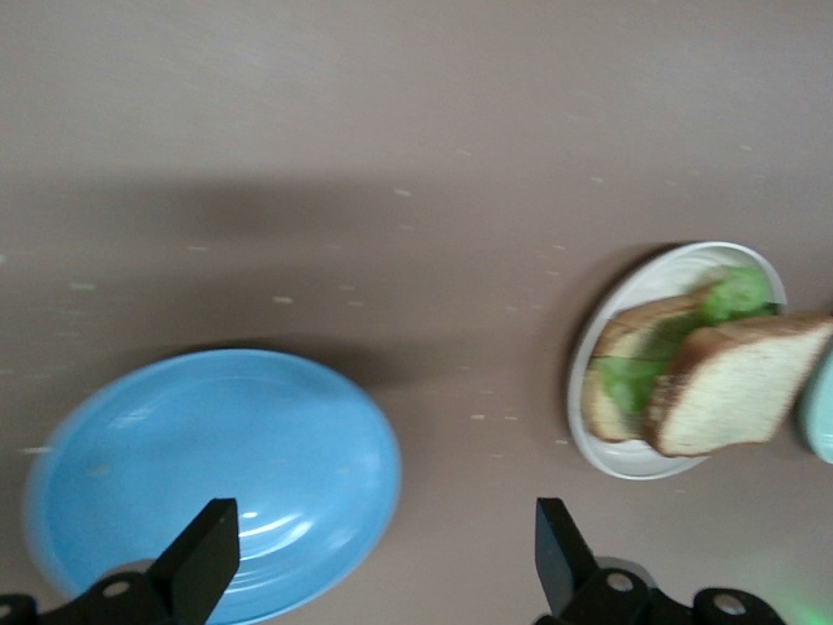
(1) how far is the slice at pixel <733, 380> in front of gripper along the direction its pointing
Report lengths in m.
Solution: 0.173 metres
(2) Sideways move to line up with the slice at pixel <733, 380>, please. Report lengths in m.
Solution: right: 0.220 metres
